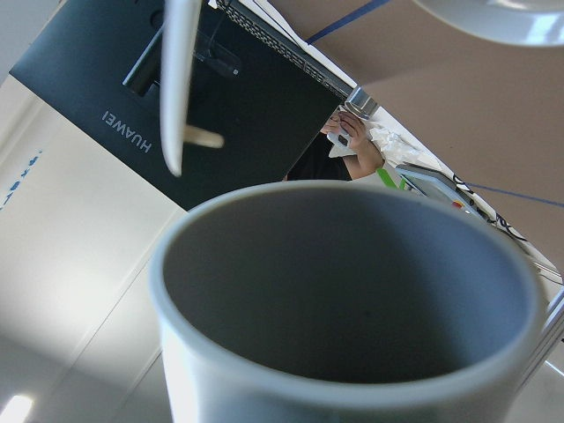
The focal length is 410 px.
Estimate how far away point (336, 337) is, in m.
0.15
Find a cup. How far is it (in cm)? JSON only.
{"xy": [318, 301], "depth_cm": 14.7}
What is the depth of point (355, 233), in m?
0.14
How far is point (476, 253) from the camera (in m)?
0.12
